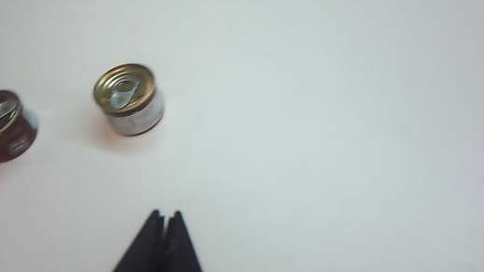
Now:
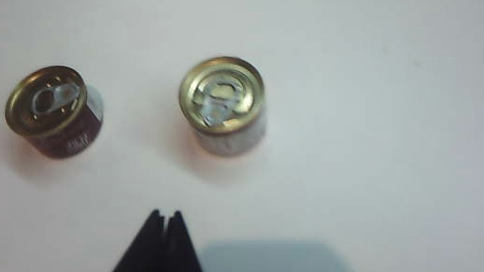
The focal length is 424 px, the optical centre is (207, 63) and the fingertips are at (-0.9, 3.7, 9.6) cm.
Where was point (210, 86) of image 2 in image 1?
[117, 84]
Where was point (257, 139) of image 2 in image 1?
[157, 119]
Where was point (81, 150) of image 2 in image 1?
[22, 152]
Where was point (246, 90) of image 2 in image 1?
[142, 82]
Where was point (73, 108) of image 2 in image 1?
[11, 117]
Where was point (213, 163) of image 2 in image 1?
[125, 142]
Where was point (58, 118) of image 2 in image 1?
out of view
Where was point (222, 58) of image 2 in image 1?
[125, 65]
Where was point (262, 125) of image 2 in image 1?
[159, 108]
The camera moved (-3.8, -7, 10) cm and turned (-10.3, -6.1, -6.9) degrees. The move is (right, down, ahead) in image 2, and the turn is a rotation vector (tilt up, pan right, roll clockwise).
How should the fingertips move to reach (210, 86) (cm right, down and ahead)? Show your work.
Same point in image 1: (117, 84)
Lens distortion: small
With the camera's turn undone = (117, 84) rotated by (10.3, 6.1, 6.9) degrees = (165, 0)
Parallax in y = 0 − 86 = -86 px
Pixels from centre = 0 − 63 = -63 px
Depth = (focal length × move down − pixels from centre × move ahead) / parallax = (424 × (-7) − (-63) × 10) / (-86) = (-2968 − (-630)) / (-86) = -2338 / (-86) = 27.2 cm
Right of the camera = (x − centre x) × depth / focal length = (210 − 207) × 27.2 / 424 = 0.2 cm
Down from the camera = (y − centre y) × depth / focal length = (86 − 63) × 27.2 / 424 = 1.5 cm
From the fingertips = (right, down, depth) − fingertips = (0.2, 1.5, 27.2) − (-0.9, 3.7, 9.6) = (1.1, -2.2, 17.6) cm
Would closing now pinch that exact spot? no
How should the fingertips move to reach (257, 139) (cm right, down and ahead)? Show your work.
Same point in image 1: (157, 119)
Lens distortion: small
With the camera's turn undone = (157, 119) rotated by (10.3, 6.1, 6.9) degrees = (201, 39)
Parallax in y = 39 − 139 = -100 px
Pixels from centre = 39 − 63 = -24 px
Depth = (focal length × move down − pixels from centre × move ahead) / parallax = (424 × (-7) − (-24) × 10) / (-100) = (-2968 − (-240)) / (-100) = -2728 / (-100) = 27.3 cm
Right of the camera = (x − centre x) × depth / focal length = (257 − 207) × 27.3 / 424 = 3.2 cm
Down from the camera = (y − centre y) × depth / focal length = (139 − 63) × 27.3 / 424 = 4.9 cm
From the fingertips = (right, down, depth) − fingertips = (3.2, 4.9, 27.3) − (-0.9, 3.7, 9.6) = (4.1, 1.2, 17.7) cm
Would closing now pinch that exact spot? no
